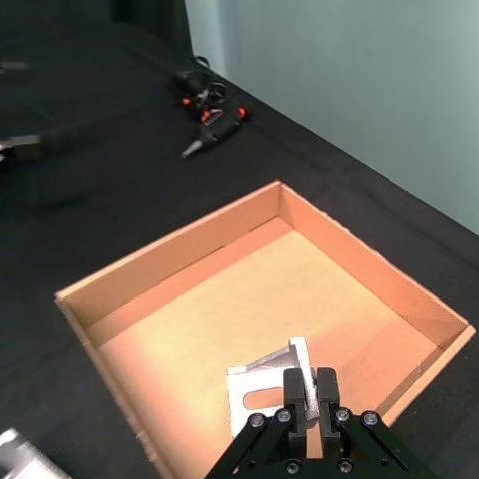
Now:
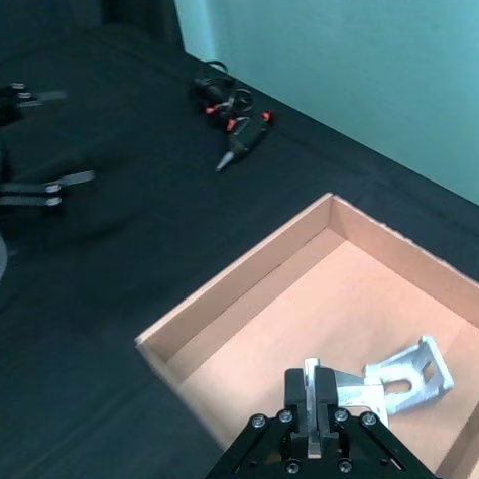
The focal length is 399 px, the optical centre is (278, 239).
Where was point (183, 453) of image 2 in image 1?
[86, 409]
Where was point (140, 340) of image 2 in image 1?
[60, 296]
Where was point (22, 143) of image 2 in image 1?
[7, 120]
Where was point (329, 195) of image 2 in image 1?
[277, 182]
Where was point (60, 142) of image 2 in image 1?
[42, 121]
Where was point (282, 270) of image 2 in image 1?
[224, 252]
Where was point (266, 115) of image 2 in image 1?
[242, 110]
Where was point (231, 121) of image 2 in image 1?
[205, 113]
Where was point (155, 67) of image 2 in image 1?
[148, 61]
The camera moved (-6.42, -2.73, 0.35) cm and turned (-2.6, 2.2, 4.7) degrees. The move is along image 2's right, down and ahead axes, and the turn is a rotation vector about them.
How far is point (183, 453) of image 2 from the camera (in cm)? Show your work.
Same point in image 1: (86, 409)
Lens distortion: small
Corrected for the turn = (86, 409) rotated by (2.6, -2.2, -4.7) degrees = (85, 407)
Disparity in x = 85 - 183 = -98 px
Pixels from centre = 85 - 278 = -193 px
Depth = (focal length * move right - pixels from centre * move ahead) / disparity = (399 * (-6.42) - (-193) * 0.35) / (-98) = (-2561.58 - (-67.55)) / (-98) = -2494.03 / (-98) = 25.4 cm
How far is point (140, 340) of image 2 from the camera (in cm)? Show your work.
Same point in image 1: (60, 296)
Lens distortion: small
Corrected for the turn = (60, 296) rotated by (2.6, -2.2, -4.7) degrees = (46, 297)
Disparity in x = 46 - 140 = -94 px
Pixels from centre = 46 - 278 = -232 px
Depth = (focal length * move right - pixels from centre * move ahead) / disparity = (399 * (-6.42) - (-232) * 0.35) / (-94) = (-2561.58 - (-81.2)) / (-94) = -2480.38 / (-94) = 26.4 cm
